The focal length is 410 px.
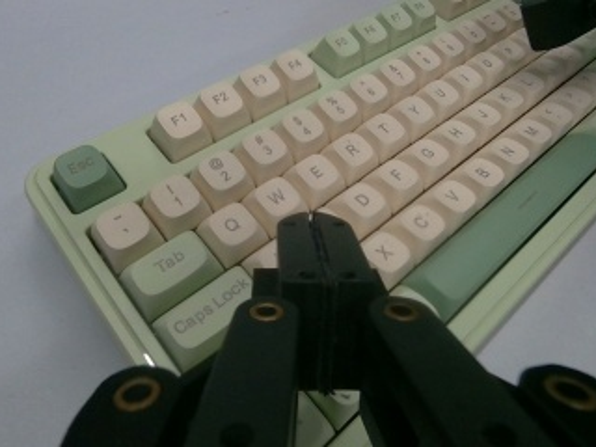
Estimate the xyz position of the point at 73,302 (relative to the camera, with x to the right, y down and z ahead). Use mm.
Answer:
(-82, 29, 142)

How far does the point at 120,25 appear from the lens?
0.786ft

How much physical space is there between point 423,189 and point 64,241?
0.422ft

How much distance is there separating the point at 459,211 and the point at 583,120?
0.328ft

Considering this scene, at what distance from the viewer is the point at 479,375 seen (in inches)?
2.14

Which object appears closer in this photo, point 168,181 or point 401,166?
point 168,181

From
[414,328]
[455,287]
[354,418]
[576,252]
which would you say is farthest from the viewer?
[576,252]

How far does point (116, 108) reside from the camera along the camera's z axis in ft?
0.654

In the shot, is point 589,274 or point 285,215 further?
point 589,274

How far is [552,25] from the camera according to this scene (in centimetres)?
17.5

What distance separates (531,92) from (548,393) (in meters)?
0.175

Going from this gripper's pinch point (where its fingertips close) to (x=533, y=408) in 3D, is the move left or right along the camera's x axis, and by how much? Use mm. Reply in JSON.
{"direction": "right", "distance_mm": 31}

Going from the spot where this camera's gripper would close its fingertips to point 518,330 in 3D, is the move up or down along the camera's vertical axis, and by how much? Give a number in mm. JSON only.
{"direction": "down", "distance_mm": 32}

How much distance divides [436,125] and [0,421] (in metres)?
0.193

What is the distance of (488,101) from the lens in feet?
0.609

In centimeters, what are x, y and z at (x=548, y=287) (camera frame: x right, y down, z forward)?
(10.0, 2.6, 16.8)

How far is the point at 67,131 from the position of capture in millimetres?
187

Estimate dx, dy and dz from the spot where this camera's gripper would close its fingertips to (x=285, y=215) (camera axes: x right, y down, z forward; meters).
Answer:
(-0.005, -0.010, 0.023)

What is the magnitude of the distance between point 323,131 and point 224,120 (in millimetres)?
38

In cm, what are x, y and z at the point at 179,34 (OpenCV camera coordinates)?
(-7.2, -11.5, 24.0)

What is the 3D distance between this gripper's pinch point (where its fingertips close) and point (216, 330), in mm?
33

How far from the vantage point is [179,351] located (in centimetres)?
10.9

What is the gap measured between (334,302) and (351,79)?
0.451 feet

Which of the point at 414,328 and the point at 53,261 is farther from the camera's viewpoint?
the point at 53,261

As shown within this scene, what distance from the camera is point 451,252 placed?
0.139 metres

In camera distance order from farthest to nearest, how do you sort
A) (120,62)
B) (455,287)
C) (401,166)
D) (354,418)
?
(120,62), (401,166), (455,287), (354,418)

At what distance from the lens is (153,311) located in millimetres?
116
